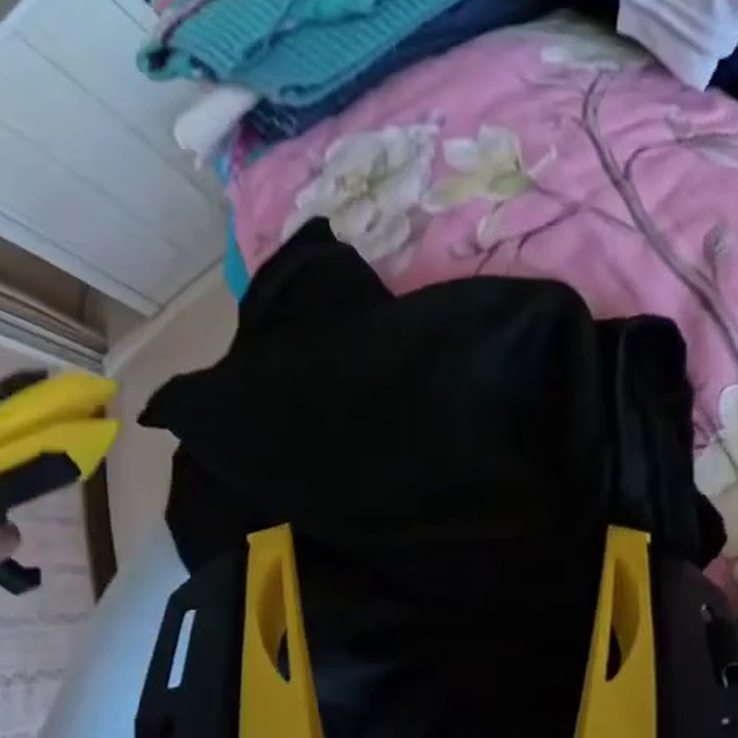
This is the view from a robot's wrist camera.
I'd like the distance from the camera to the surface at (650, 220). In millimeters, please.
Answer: 212 mm
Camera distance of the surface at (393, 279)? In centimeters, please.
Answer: 27.5 cm
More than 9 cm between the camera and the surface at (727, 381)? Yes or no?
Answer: yes
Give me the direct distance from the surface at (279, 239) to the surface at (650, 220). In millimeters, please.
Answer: 252 mm
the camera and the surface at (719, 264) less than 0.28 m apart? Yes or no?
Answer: yes
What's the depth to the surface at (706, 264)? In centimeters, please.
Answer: 18.7 cm
